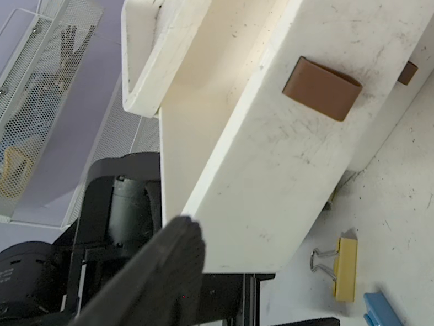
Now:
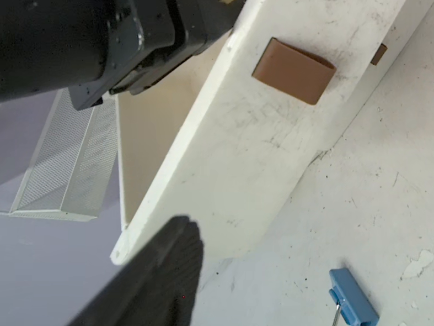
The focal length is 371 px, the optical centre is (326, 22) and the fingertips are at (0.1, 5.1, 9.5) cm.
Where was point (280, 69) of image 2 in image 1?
[309, 86]
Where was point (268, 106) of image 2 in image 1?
[298, 122]
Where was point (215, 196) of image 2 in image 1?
[248, 210]
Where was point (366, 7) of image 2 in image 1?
[390, 27]
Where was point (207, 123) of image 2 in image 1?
[240, 138]
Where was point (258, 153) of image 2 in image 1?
[289, 168]
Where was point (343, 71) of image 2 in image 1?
[370, 89]
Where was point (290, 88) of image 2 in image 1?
[318, 104]
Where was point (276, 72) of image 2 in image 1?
[305, 89]
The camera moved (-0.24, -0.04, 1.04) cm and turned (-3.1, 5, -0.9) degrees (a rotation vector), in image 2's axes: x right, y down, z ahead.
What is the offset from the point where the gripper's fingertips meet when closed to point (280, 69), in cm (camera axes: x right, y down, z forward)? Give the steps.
Same point in image 1: (309, 86)
Lens distortion: small
Without the rotation = (309, 86) rotated by (3.1, -5, 0.9) degrees = (276, 65)
Disparity in x = 276 - 280 = -4 px, too small to triangulate
Depth by eye: about 17.1 cm
Right of the camera: about -2.1 cm
Down from the camera: about 2.0 cm
From the fingertips = (right, down, depth) - fingertips = (-2.1, 2.0, 17.1) - (0.1, 5.1, 9.5) = (-2.2, -3.1, 7.6) cm
Between the fingers? no
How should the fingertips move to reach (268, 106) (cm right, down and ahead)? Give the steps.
Same point in image 1: (298, 122)
Lens distortion: small
Without the rotation = (298, 122) rotated by (3.1, -5, 0.9) degrees = (264, 101)
Disparity in y = 101 - 106 = -5 px, too small to triangulate
Depth by eye: about 18.6 cm
Right of the camera: about -2.9 cm
Down from the camera: about 3.9 cm
From the fingertips = (right, down, depth) - fingertips = (-2.9, 3.9, 18.6) - (0.1, 5.1, 9.5) = (-3.0, -1.2, 9.1) cm
Between the fingers? no
